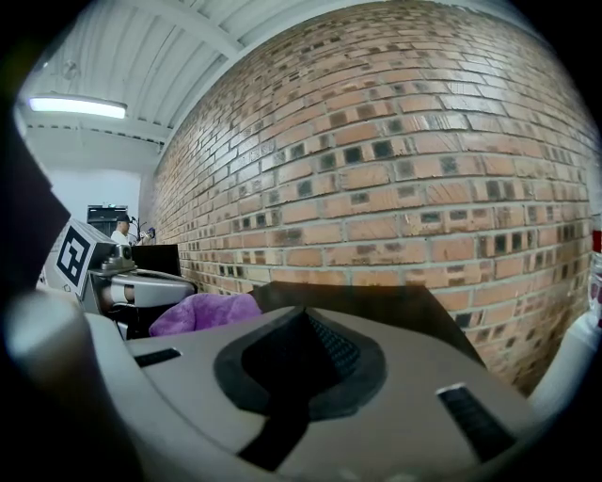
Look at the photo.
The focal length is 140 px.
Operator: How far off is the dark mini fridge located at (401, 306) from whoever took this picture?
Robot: roughly 7.9 in
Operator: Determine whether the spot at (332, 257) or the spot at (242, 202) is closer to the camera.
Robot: the spot at (332, 257)
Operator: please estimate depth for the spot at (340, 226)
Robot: roughly 13.2 in
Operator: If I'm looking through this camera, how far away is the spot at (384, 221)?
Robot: roughly 11.4 in
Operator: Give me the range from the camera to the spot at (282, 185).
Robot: roughly 16.1 in
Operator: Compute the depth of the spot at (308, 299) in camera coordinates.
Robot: roughly 11.1 in
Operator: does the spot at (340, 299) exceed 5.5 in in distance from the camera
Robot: yes
